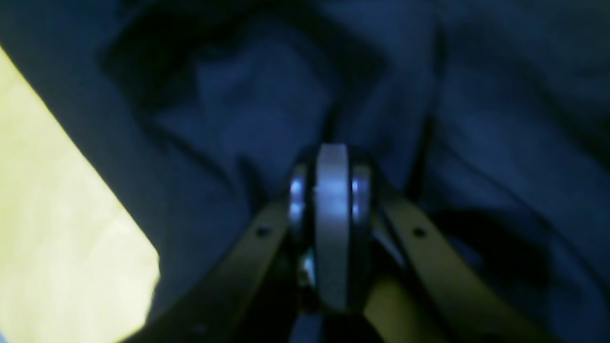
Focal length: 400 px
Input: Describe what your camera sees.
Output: A crumpled dark navy fabric fills most of the blurry, close-up view. A pale yellow surface shows at the left, and a narrow, dark, vertical shape with lighter highlights rises from the bottom near the middle, in front of the fabric.
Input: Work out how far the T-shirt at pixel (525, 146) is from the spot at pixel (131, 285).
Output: Just about 179 mm.
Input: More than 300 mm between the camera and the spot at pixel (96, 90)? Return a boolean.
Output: false
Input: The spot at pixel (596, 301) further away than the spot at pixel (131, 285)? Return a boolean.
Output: false
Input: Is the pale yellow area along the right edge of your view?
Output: No, it's on the left side.
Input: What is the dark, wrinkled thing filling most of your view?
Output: A piece of crumpled fabric.
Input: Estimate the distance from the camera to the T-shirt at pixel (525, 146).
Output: Around 124 mm.
